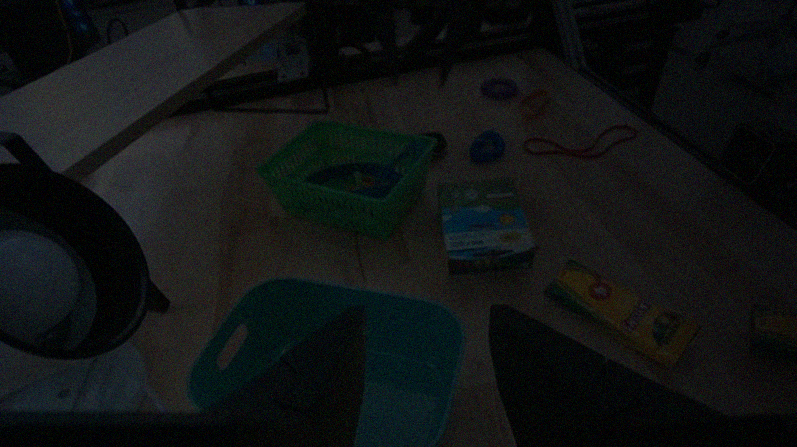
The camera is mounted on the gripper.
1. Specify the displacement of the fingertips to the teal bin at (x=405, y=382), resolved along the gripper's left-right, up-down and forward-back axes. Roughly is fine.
1 mm left, 134 mm down, 150 mm forward
